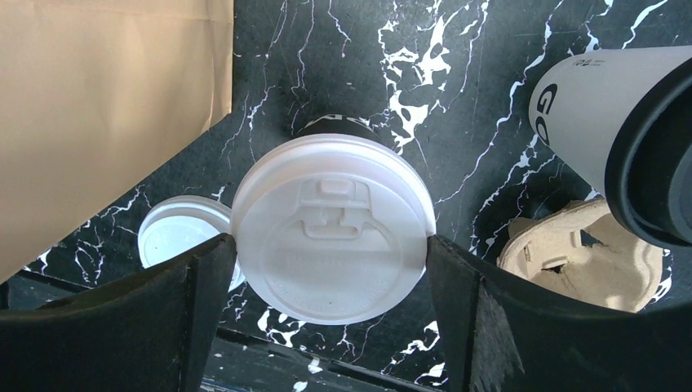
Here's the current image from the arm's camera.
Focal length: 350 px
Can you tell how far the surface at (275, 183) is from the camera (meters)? 0.13 meters
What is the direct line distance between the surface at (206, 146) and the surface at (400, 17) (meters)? 0.15 meters
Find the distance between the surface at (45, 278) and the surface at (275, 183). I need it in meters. 0.30 meters
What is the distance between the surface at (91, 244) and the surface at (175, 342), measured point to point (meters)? 0.24 meters
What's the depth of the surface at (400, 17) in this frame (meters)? 0.21 meters
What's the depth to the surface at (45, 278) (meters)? 0.30 meters
